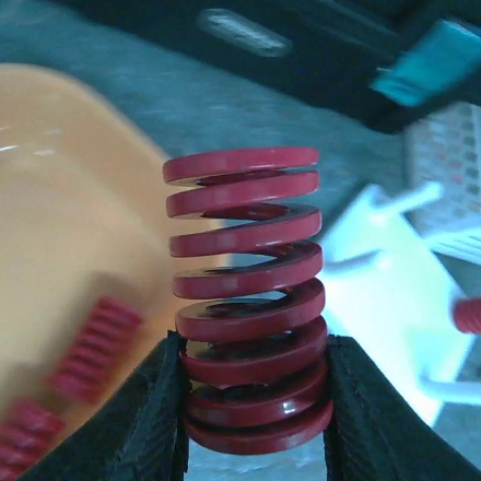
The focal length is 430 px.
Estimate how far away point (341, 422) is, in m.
0.073
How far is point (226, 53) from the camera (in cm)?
33.3
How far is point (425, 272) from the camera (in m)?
0.380
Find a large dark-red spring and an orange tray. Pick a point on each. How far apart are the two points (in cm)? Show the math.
Large dark-red spring: at (246, 290), depth ≈ 8.2 cm
Orange tray: at (6, 267), depth ≈ 24.0 cm
Difference across the image ≈ 14.3 cm
Depth difference = 24.0 - 8.2 = 15.8 cm
Total distance = √(difference across the image² + depth difference²) = √(14.3² + 15.8²) = 21.3 cm
